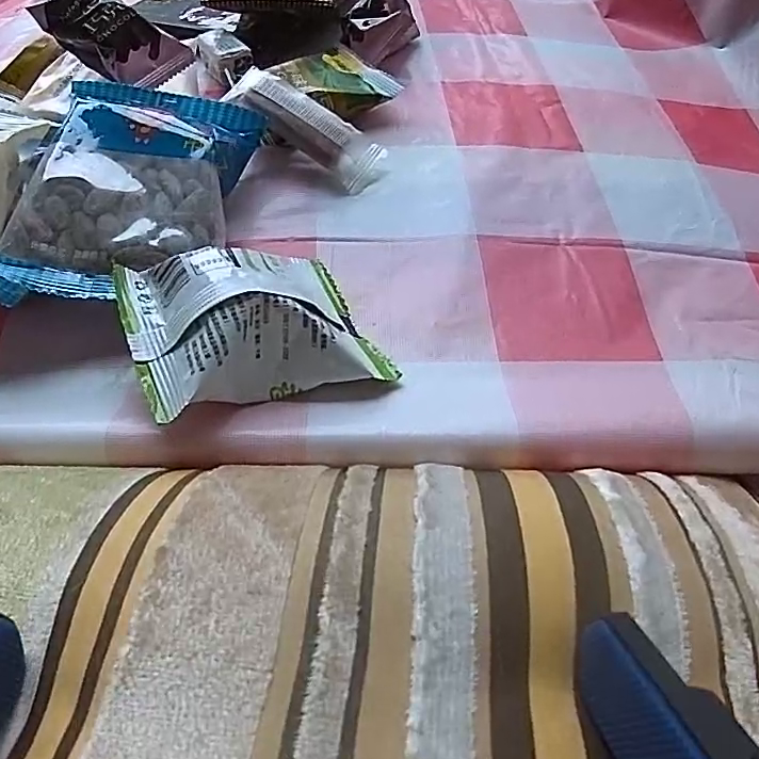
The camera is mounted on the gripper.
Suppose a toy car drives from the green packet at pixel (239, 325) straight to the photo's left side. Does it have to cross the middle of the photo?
no
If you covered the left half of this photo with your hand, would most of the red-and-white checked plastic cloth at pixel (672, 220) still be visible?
yes
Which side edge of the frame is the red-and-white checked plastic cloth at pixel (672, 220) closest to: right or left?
right
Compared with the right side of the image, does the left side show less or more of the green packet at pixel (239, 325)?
more
